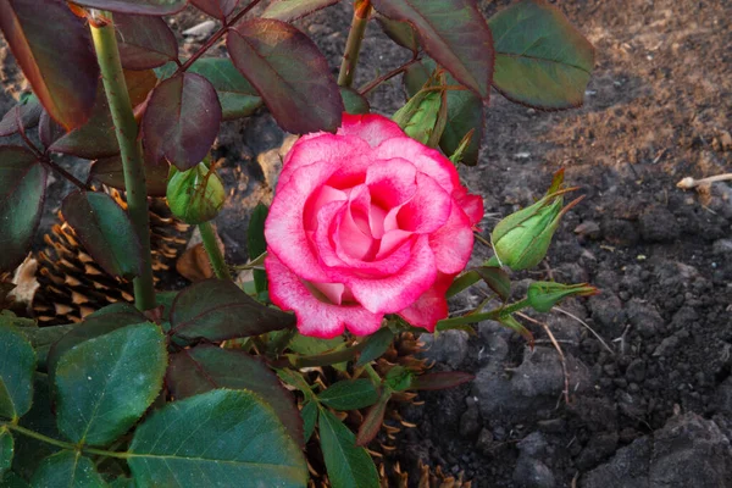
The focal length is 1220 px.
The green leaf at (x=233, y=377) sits 47.6 cm from the camera.
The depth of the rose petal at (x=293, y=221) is 42.2 cm.
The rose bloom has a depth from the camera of 42.7 cm.
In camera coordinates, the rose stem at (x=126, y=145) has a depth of 47.0 cm.
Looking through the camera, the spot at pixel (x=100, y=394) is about 44.2 cm away.
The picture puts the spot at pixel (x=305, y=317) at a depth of 43.2 cm.
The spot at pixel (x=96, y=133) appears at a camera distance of 50.1 cm.
